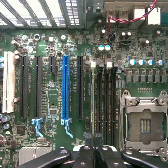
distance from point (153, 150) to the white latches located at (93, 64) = 0.15 m
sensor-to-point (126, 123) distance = 0.20 m
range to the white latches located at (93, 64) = 0.19 m
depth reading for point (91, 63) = 0.19 m
